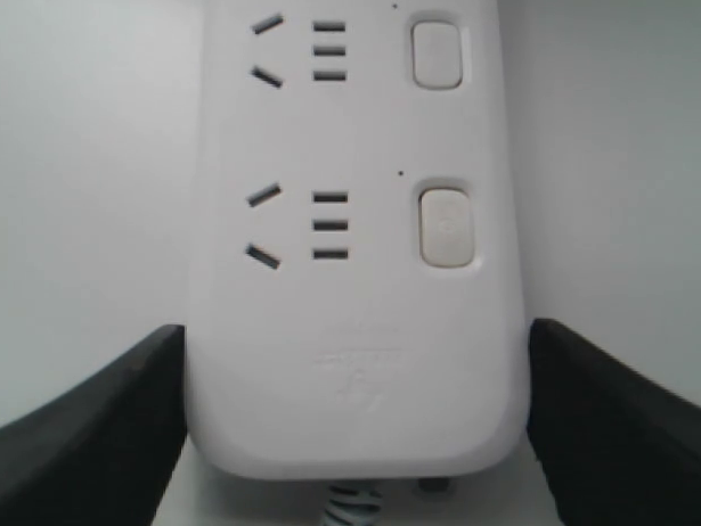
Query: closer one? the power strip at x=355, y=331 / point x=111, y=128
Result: The nearer one is the power strip at x=355, y=331.
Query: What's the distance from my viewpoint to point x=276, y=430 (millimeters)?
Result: That's 104mm.
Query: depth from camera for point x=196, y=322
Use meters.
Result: Somewhere near 0.108m.
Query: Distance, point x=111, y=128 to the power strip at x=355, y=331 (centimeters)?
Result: 9.1cm
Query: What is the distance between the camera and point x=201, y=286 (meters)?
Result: The camera is 0.109m from point x=201, y=286.
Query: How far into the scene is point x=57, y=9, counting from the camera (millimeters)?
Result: Depth: 154mm.
